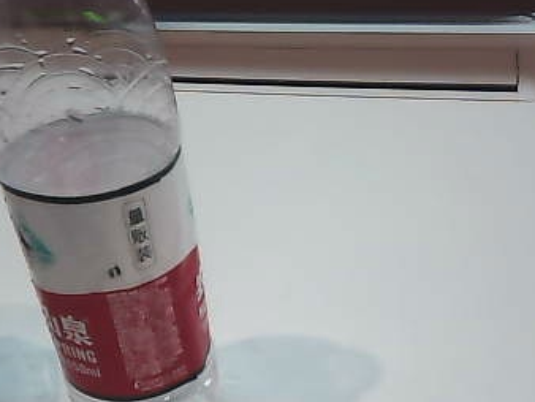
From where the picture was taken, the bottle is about 21.1 cm away.
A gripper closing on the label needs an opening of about 5.8 cm.
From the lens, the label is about 24.0 cm away.
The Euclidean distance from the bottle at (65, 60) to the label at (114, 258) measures 6.3 cm.
